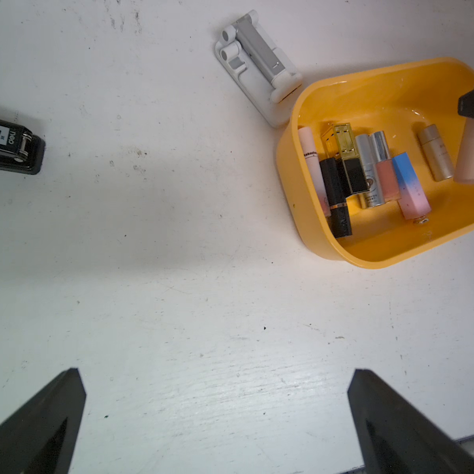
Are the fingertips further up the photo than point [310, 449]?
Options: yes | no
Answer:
yes
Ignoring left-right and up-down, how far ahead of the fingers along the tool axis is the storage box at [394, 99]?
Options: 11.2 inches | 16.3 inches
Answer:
11.2 inches
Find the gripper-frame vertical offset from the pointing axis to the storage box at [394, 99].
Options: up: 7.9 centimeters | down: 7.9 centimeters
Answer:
up: 7.9 centimeters
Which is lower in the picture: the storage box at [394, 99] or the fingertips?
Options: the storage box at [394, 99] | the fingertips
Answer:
the fingertips
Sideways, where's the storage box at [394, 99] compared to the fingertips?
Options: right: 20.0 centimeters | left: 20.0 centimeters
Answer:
right: 20.0 centimeters
